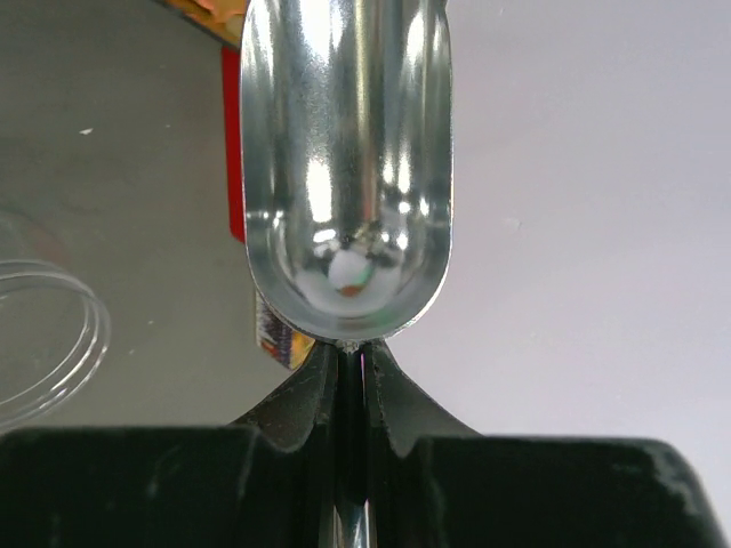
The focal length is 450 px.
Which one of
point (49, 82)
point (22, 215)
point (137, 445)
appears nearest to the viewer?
point (137, 445)

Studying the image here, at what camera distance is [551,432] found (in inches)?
25.45

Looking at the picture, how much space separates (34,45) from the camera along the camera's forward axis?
0.210 metres

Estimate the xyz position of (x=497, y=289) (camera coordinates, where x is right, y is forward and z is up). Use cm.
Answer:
(17.7, 60.2, -1.6)

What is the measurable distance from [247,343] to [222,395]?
0.244 ft

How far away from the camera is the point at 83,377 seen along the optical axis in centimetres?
33.9

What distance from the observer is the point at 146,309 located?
357 mm

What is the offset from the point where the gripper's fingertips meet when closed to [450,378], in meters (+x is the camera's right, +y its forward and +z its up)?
(0.140, 0.568, -0.141)

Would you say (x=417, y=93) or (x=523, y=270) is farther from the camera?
(x=523, y=270)

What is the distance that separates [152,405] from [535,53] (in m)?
0.524

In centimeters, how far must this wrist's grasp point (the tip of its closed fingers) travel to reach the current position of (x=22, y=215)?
21.5

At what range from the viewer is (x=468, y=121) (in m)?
0.532

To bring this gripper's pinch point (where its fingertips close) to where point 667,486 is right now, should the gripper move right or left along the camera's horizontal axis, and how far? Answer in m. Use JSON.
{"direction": "right", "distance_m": 0.026}

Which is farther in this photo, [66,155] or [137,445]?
[66,155]

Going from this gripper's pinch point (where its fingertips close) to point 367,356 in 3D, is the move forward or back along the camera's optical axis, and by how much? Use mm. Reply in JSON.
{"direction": "back", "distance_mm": 33}

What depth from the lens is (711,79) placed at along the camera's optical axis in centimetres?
39.2

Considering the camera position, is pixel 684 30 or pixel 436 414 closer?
pixel 436 414

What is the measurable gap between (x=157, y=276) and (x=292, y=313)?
266 mm

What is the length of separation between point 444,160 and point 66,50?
214 mm

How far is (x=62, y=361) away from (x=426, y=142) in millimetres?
318

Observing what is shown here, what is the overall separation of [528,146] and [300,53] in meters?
0.449

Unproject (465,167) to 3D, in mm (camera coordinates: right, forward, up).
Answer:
(125, 558, 138)

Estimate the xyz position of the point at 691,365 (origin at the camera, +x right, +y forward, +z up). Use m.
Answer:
(0.368, 0.500, -0.100)

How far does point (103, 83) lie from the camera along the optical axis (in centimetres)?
24.4

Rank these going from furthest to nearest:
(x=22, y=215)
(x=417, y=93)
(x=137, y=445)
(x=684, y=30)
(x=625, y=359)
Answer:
(x=625, y=359) > (x=684, y=30) > (x=22, y=215) > (x=417, y=93) > (x=137, y=445)

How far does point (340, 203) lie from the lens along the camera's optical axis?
12.1 centimetres

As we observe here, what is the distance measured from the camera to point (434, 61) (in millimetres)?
122
